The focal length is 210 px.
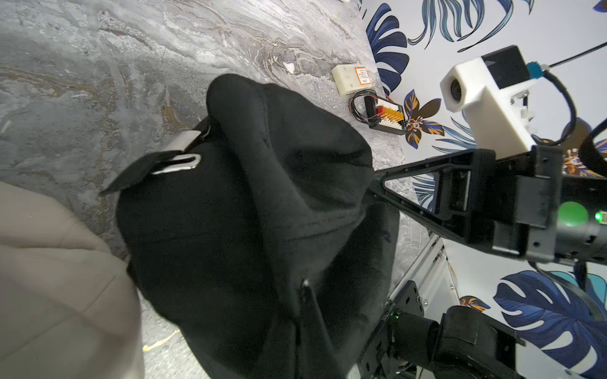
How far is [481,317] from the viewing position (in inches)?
11.22

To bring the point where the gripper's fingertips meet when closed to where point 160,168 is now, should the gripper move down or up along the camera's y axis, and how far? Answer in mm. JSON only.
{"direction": "up", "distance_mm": 56}

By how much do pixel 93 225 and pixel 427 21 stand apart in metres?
0.67

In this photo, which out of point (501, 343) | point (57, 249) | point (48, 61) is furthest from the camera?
point (501, 343)

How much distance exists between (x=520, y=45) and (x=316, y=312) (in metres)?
0.58

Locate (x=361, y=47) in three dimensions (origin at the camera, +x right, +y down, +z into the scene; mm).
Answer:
(145, -285, 489)

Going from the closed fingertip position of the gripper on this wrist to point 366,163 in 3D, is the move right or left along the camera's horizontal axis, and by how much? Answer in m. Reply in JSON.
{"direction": "right", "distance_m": 0.063}

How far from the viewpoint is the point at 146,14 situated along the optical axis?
0.708ft

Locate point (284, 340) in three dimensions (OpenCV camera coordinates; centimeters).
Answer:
(-0.4, 4.6, 6.5)

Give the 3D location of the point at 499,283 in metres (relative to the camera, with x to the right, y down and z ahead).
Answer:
(0.466, 0.226, 0.492)

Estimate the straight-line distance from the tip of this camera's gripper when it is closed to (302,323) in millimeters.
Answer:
25

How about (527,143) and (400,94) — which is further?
(400,94)

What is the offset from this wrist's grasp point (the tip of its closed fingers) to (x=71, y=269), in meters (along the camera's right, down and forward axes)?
(-0.123, -0.004, 0.019)

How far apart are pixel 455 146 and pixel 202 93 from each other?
54.2cm

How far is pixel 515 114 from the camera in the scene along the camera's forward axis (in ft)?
0.60

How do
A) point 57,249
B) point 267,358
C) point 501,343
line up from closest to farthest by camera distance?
point 267,358 < point 57,249 < point 501,343

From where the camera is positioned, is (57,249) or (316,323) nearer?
(316,323)

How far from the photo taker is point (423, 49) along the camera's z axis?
0.51m

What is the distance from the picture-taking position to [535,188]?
15.4cm

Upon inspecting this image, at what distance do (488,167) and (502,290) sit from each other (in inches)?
19.79

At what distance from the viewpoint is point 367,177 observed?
19.6cm

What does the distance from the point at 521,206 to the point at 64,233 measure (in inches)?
12.36

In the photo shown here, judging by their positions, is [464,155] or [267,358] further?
[464,155]

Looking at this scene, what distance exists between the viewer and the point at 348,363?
0.378 ft

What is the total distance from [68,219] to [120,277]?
0.06 meters

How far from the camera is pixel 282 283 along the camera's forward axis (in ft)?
0.27

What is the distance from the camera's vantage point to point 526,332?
47.3cm
